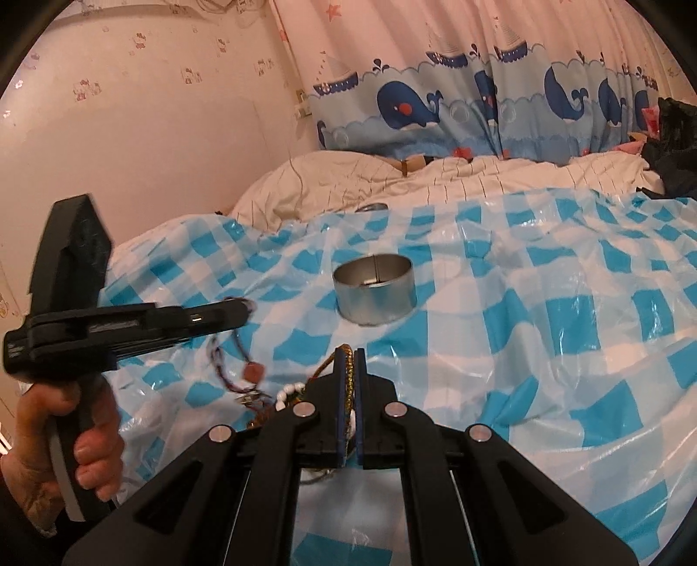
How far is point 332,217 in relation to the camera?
2.005 ft

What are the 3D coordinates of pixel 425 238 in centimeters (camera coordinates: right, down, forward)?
(13.0, -9.3, 44.6)

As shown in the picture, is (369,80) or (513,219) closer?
(513,219)

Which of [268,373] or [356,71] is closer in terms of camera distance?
[268,373]

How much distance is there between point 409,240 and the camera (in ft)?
1.46

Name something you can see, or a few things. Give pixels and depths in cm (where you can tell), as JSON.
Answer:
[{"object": "brown bead", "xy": [254, 372]}, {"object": "metal tin", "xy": [375, 294], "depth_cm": 28.7}, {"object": "gold chain", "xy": [349, 371]}]

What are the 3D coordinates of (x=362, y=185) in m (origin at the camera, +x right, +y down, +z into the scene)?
(0.048, -0.400, 0.954)

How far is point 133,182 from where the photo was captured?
24.81 inches

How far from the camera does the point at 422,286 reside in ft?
1.15

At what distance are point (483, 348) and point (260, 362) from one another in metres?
0.24

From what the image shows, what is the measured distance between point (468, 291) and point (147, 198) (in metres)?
0.98

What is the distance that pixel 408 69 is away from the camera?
771 millimetres

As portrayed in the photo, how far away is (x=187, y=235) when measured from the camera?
0.48m

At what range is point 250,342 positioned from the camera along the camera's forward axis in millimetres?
324

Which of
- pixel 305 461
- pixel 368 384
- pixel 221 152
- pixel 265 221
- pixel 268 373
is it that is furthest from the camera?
pixel 221 152

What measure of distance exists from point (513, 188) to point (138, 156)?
1.20 m

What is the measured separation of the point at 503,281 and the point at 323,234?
0.37 m

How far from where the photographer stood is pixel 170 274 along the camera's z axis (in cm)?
44.8
